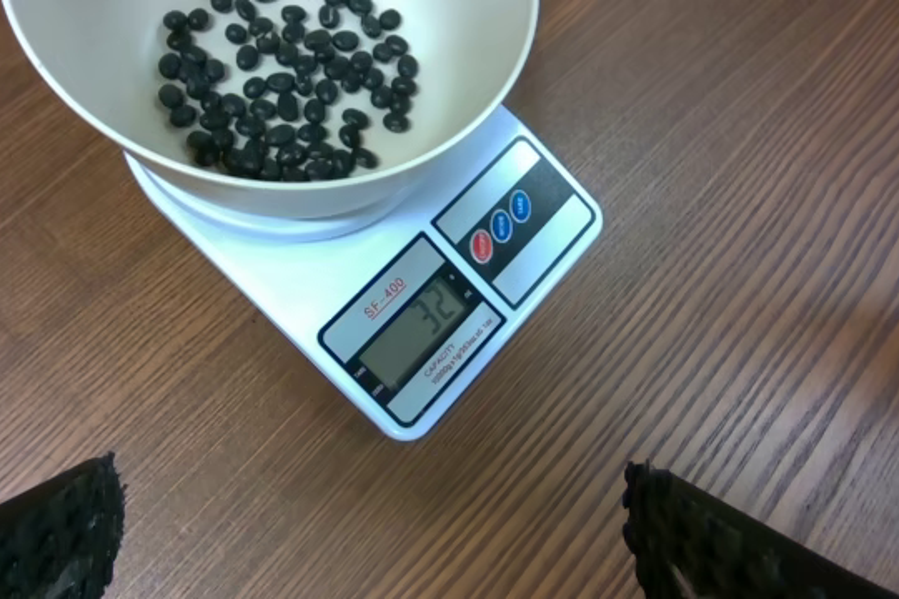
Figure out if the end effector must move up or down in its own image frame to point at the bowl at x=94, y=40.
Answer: For pointing at the bowl, the required shift in the wrist image is up.
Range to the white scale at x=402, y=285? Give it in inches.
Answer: The depth of the white scale is 9.3 inches.
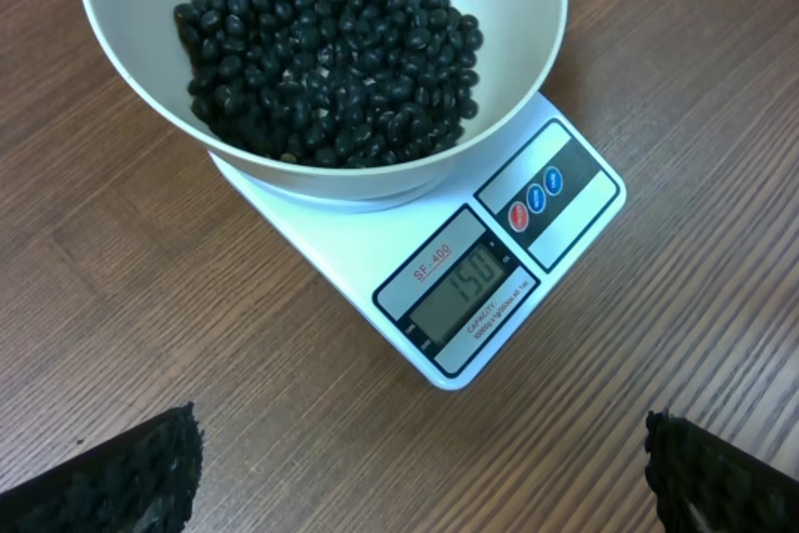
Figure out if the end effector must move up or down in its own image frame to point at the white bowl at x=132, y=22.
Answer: For pointing at the white bowl, the required shift in the wrist image is up.
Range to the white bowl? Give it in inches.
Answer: The depth of the white bowl is 6.6 inches.
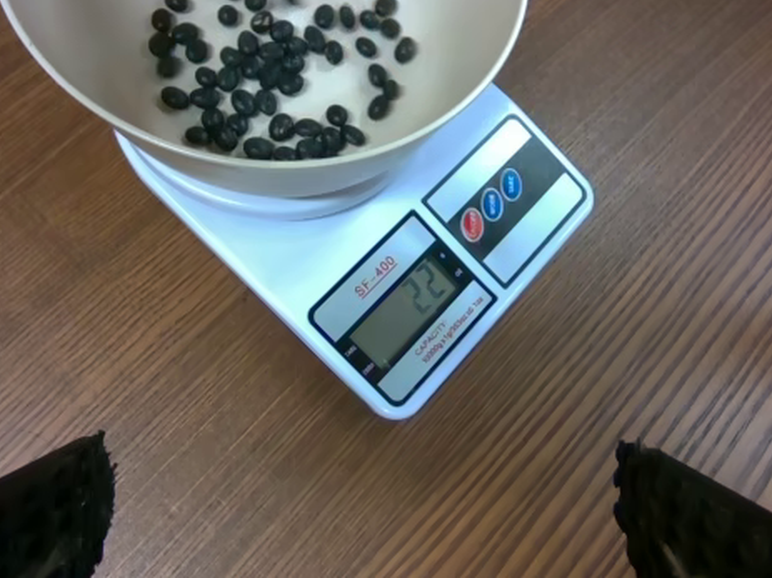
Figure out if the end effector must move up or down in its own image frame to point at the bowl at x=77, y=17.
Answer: For pointing at the bowl, the required shift in the wrist image is up.
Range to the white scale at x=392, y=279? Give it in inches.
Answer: The depth of the white scale is 9.2 inches.
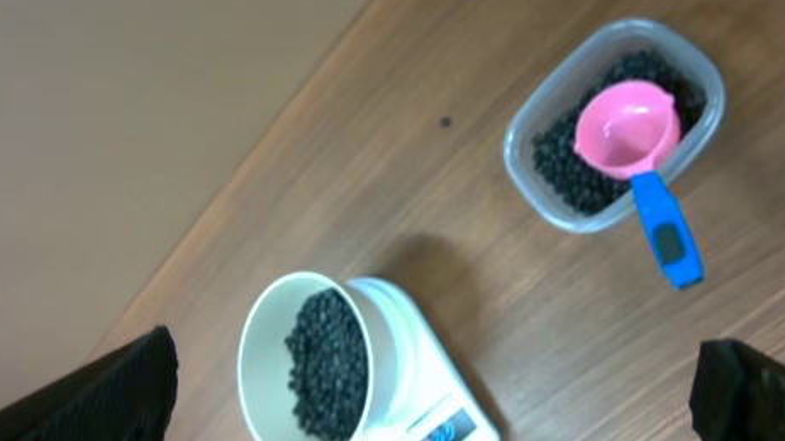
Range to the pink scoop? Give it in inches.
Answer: The depth of the pink scoop is 17.0 inches.
